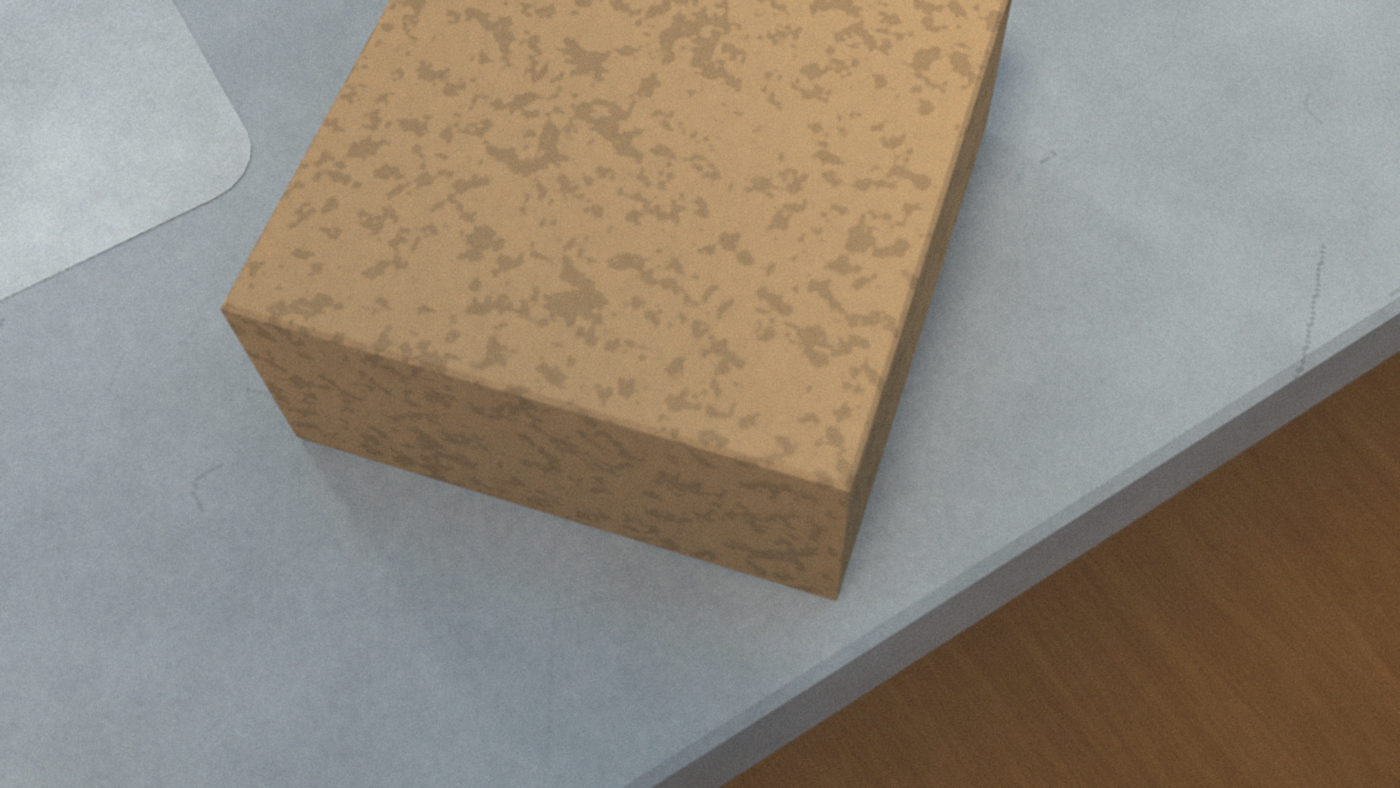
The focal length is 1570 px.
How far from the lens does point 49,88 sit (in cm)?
30.6

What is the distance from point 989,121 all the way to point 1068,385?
0.187 ft

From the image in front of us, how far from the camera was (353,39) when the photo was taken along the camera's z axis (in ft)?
1.015

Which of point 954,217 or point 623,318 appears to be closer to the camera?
point 623,318

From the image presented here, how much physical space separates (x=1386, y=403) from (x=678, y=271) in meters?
0.815

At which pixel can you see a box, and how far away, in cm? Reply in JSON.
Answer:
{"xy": [629, 258], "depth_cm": 23.1}

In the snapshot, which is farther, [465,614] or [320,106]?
[320,106]

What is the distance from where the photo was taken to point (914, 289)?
22.7cm

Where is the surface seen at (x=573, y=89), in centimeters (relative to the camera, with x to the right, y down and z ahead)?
(-2.0, -4.8, 24.5)

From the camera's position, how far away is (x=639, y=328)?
8.86 inches

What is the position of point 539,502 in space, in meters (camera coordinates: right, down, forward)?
(-0.026, 0.018, 0.256)

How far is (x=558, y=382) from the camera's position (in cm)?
22.1

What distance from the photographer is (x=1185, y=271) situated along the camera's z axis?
0.912 feet

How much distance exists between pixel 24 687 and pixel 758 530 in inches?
4.72

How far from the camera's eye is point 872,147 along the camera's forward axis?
0.782 ft

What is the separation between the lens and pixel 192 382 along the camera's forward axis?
0.275 meters

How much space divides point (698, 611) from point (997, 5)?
0.108 meters
